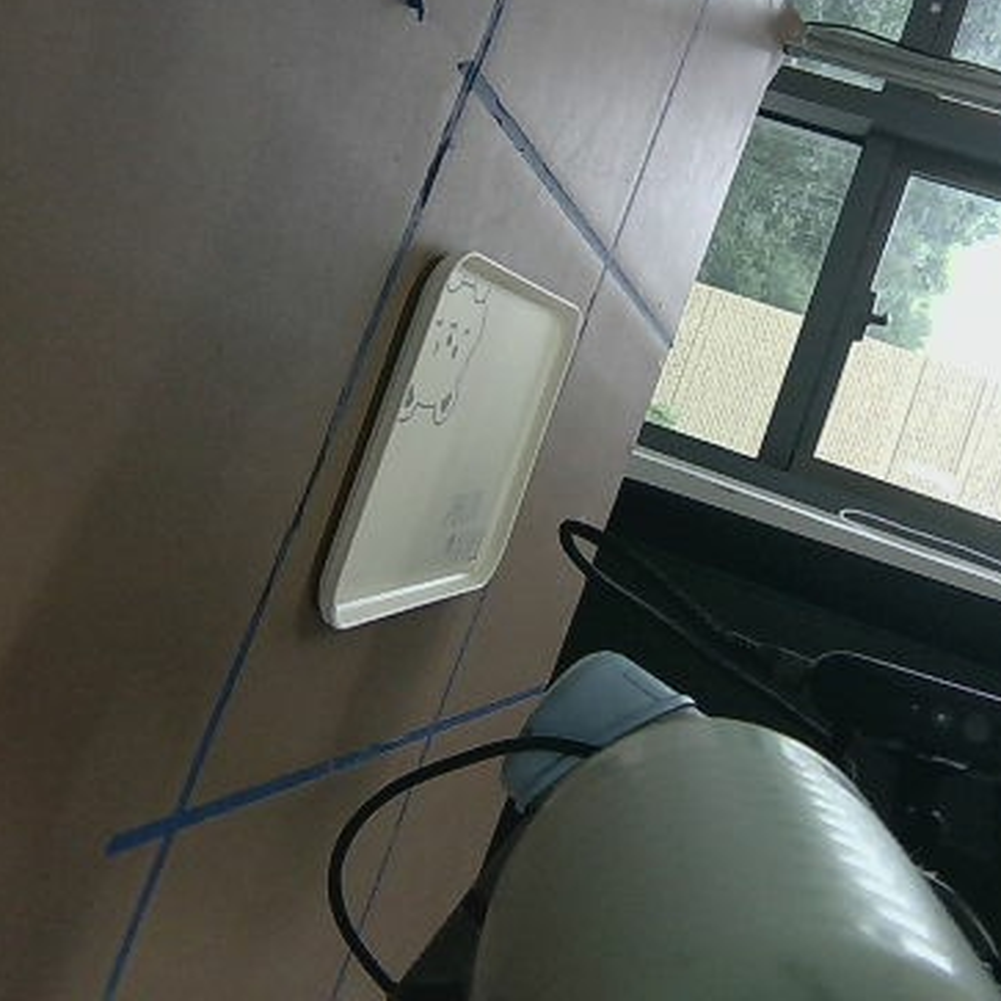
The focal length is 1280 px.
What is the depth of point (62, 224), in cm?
39.9
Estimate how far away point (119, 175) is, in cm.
41.7
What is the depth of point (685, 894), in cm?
19.0
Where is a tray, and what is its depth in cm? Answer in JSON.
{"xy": [489, 346], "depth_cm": 82.5}
